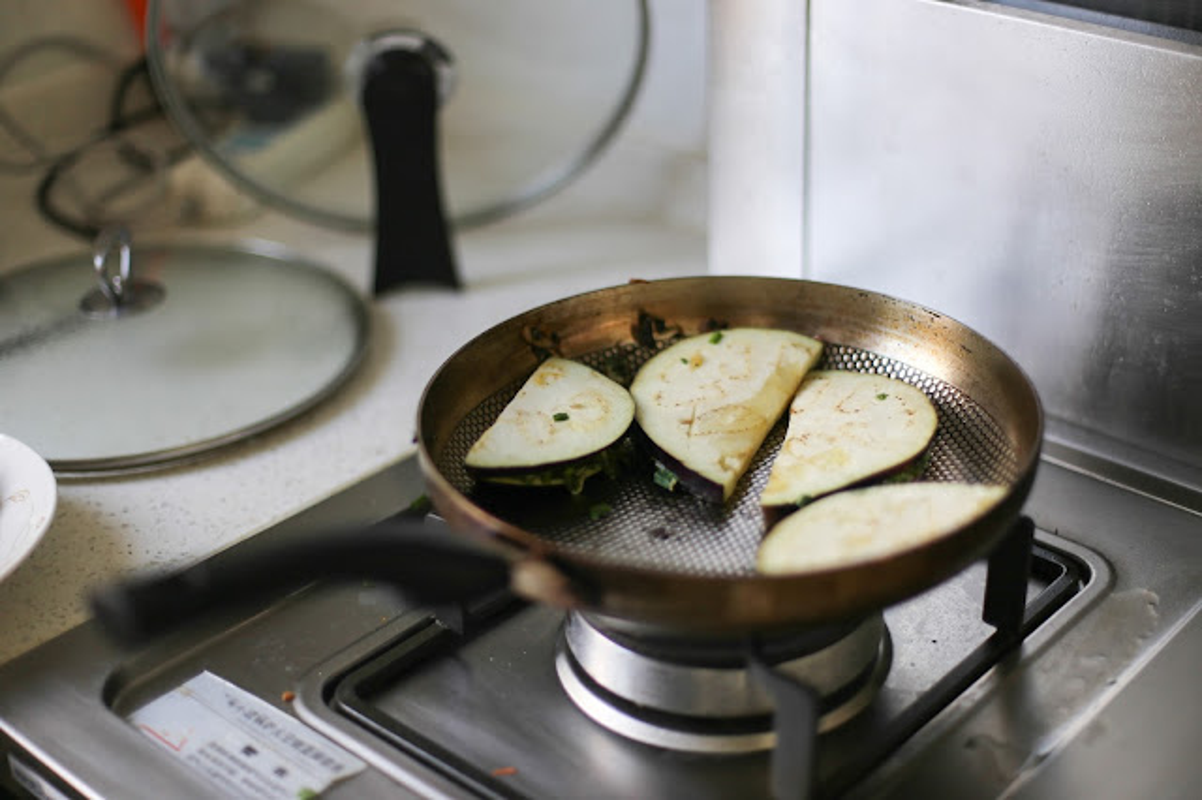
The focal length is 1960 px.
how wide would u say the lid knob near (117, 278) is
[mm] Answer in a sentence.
It's about 49 mm across.
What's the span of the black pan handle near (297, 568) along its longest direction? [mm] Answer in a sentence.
I'd put the black pan handle near (297, 568) at 157 mm.
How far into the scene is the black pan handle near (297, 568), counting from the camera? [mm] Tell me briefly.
748 mm from the camera.
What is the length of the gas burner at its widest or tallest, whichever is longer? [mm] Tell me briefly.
142 mm, roughly.
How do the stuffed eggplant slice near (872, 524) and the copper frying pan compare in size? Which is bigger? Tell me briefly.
The copper frying pan, in real size.
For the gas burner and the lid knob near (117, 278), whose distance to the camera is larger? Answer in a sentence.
I'd go with the lid knob.
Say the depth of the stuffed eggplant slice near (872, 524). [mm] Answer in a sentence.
The depth is 829 mm.
